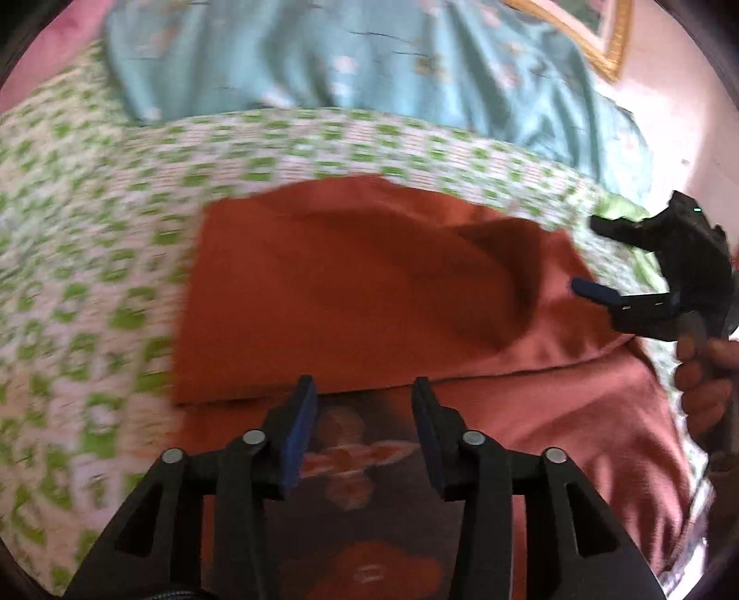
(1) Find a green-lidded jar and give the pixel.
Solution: not in the image
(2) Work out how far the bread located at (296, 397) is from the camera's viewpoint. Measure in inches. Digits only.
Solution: not in frame
